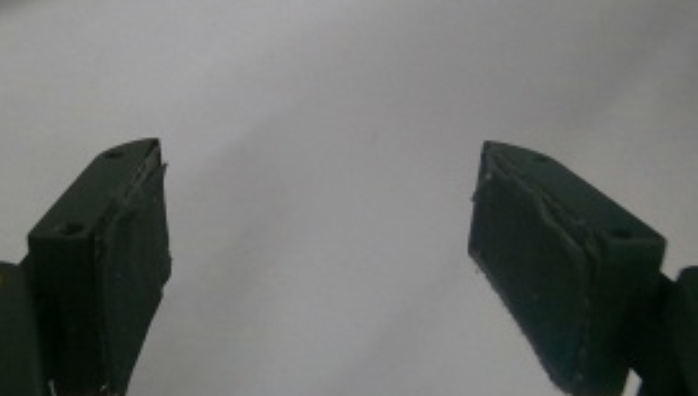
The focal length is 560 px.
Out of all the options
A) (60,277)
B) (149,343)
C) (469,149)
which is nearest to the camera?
(60,277)

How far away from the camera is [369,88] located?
207 mm

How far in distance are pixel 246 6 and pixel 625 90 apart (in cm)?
18.2

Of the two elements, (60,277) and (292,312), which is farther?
(292,312)

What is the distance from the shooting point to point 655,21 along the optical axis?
31.0cm

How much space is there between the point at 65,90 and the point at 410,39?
13.3 cm

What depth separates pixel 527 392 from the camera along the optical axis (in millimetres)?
183

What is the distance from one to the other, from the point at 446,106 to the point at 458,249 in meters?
0.059

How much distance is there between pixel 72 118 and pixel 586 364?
142mm

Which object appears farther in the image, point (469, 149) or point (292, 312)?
point (469, 149)

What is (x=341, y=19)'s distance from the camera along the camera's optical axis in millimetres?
215

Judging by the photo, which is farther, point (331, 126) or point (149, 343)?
point (331, 126)

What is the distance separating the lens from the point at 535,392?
0.184 m

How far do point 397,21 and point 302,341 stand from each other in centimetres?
13.6

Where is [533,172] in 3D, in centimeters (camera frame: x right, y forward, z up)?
(3.0, 9.6, 0.4)

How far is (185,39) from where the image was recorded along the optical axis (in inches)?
7.15

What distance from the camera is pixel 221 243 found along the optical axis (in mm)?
159

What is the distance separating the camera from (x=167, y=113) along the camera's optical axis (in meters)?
0.168

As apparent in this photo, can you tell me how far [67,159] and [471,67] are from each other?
161 millimetres

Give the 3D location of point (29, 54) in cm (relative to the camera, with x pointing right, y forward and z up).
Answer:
(-9.6, 15.6, 4.3)

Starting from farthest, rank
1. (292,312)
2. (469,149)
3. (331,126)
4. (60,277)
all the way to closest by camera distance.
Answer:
(469,149) > (331,126) > (292,312) > (60,277)

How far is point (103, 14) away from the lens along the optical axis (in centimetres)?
17.2

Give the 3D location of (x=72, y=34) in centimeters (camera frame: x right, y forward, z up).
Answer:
(-8.7, 16.5, 5.2)
